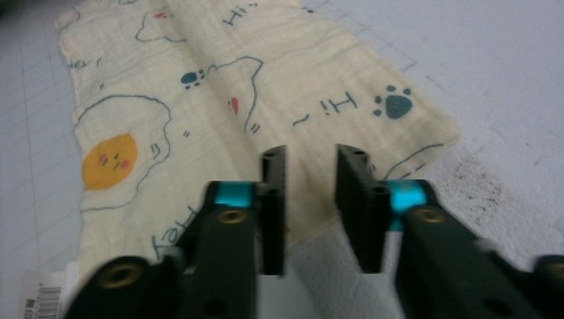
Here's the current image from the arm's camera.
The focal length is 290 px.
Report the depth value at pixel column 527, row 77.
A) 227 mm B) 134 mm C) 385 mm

B

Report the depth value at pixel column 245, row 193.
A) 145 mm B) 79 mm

B

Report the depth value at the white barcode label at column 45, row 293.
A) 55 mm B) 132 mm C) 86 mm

B

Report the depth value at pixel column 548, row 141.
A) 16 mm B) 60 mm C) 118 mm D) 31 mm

C

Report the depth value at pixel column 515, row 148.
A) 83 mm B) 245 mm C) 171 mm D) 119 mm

D

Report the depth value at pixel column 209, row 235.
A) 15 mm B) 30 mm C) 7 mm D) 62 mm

D

